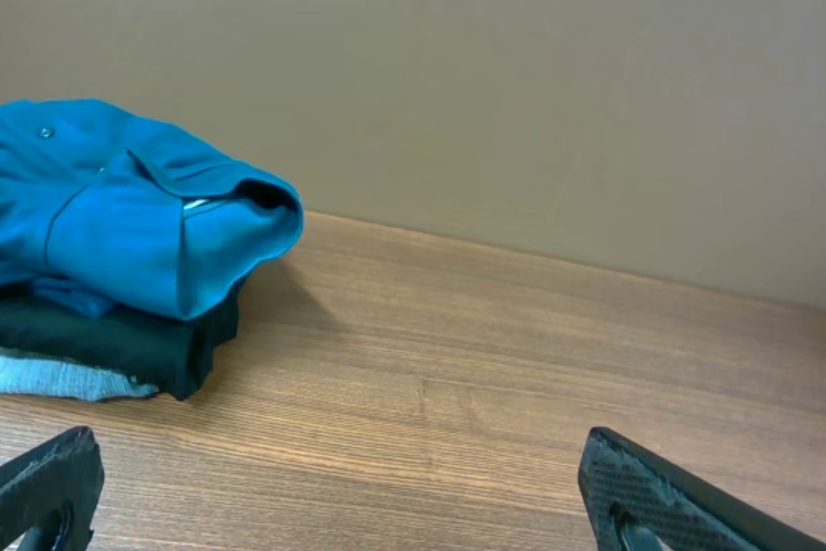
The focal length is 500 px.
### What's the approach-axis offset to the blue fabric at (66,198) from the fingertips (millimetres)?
230 millimetres

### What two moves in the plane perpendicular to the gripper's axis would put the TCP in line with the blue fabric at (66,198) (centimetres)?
Left: 17.5 centimetres, down: 2.0 centimetres

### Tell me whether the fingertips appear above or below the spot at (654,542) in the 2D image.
Above

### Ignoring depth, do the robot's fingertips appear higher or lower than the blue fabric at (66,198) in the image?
Lower

